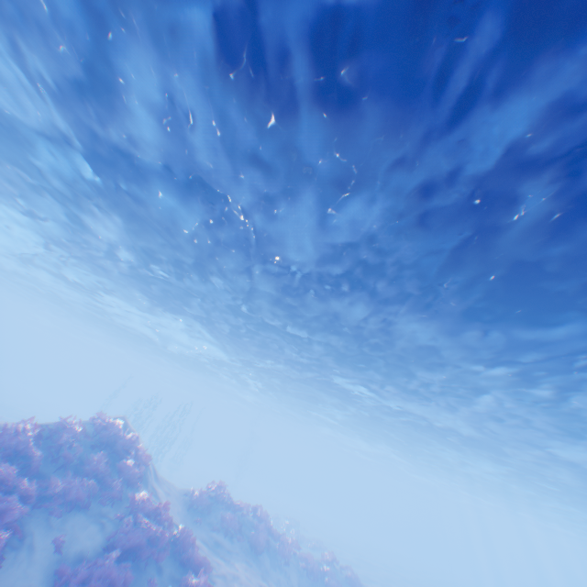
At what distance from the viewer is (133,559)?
9.90 m

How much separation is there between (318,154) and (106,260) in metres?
18.5

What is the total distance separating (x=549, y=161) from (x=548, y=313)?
5801mm

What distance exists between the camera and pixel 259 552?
53.8 feet

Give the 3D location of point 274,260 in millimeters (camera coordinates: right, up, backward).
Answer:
(-827, 1472, -12906)

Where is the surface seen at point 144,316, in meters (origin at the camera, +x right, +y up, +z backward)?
(-15.04, -2.36, -29.61)

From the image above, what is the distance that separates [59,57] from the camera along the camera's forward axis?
834 centimetres

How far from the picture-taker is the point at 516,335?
1126 centimetres

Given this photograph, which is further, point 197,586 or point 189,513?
point 189,513

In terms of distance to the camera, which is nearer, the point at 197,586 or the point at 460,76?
the point at 460,76

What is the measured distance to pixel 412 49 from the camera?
5.51 metres

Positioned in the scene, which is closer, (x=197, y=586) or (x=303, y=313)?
(x=197, y=586)

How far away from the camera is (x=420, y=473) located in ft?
171

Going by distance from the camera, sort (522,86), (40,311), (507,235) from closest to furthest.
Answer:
(522,86) → (507,235) → (40,311)

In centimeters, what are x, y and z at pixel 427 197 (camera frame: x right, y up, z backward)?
(360, 257, -787)

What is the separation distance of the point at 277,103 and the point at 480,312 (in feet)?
32.2

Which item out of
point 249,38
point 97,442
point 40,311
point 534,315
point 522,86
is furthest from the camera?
point 40,311

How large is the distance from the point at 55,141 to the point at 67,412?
178 feet

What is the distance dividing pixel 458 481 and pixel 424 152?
5428 cm

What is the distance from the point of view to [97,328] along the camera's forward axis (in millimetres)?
46812

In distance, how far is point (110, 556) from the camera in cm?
946

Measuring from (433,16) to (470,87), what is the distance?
143 centimetres

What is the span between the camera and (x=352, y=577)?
19734 millimetres
